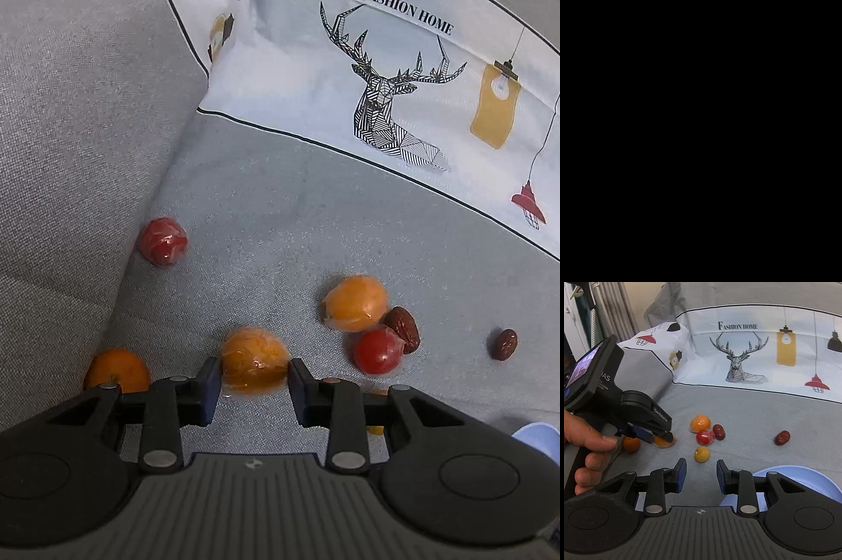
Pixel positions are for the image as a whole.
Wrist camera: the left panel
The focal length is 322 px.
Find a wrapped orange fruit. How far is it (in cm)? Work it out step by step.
Pixel: (255, 360)
Edges: (254, 327), (254, 395)
Apparent size = 395 - 327 = 68 px
Real size: about 3.5 cm
Depth = focal length * real size / apparent size = 322 * 3.5 / 68 = 16.6 cm
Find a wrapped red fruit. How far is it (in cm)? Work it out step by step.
Pixel: (163, 241)
Edges: (146, 259), (179, 224)
Apparent size = sqrt((179 - 146)^2 + (259 - 224)^2) = 48 px
Real size: about 3.2 cm
Depth = focal length * real size / apparent size = 322 * 3.2 / 48 = 21.5 cm
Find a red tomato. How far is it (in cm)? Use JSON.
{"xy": [378, 351], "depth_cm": 18.8}
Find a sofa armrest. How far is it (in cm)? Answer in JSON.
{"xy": [28, 172], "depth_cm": 11.0}
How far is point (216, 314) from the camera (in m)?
0.206
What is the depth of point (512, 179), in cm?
31.7
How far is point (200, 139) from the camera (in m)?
0.261
